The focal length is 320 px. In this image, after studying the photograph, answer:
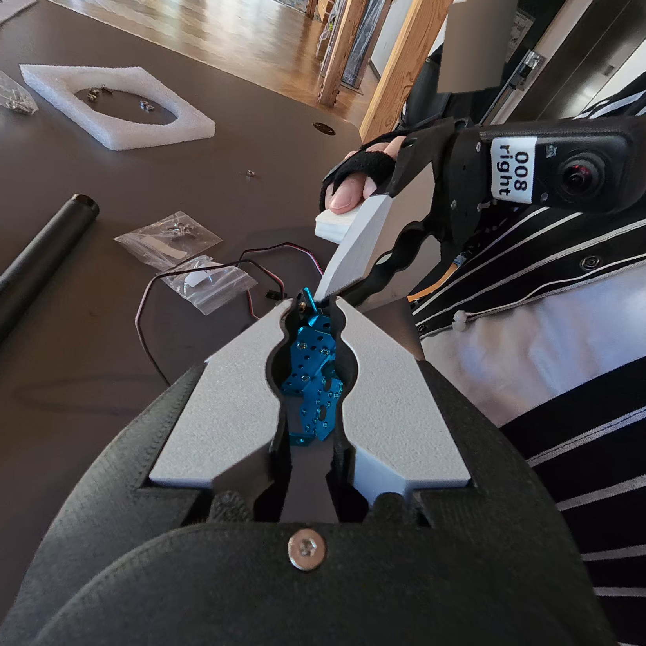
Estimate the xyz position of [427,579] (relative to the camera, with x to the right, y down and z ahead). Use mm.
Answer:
(15, 38, 46)

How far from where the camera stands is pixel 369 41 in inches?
173.77

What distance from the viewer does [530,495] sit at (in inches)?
2.40

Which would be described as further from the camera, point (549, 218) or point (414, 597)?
point (549, 218)

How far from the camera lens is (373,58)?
500.2cm

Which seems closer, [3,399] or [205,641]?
[205,641]

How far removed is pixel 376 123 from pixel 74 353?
100.20 inches

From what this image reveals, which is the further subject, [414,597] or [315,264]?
[315,264]

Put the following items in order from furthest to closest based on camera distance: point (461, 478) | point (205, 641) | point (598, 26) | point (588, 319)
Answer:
point (598, 26), point (588, 319), point (461, 478), point (205, 641)

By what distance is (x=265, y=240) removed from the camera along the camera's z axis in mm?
268

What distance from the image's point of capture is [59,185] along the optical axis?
222 mm

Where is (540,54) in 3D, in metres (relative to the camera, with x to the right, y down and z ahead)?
(2.605, -3.219, 3.918)

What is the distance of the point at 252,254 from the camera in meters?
0.25

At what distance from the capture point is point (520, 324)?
28.0cm

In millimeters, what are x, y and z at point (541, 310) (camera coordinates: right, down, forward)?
(184, -10, 272)

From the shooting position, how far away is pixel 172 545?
0.05 meters

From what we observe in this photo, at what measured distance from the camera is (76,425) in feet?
0.45

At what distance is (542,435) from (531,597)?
0.25m

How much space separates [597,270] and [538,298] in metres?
0.04

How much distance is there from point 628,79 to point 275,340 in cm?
423.4

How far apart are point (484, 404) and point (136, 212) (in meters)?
0.32

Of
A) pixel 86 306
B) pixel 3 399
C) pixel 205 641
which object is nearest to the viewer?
pixel 205 641

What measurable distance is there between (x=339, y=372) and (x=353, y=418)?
32mm
